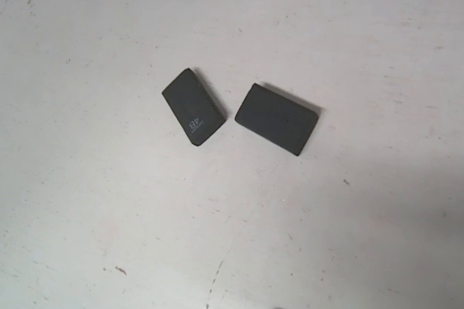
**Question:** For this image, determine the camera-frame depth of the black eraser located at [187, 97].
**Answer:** Close to 237 mm.

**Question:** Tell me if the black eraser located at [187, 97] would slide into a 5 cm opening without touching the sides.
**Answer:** Yes

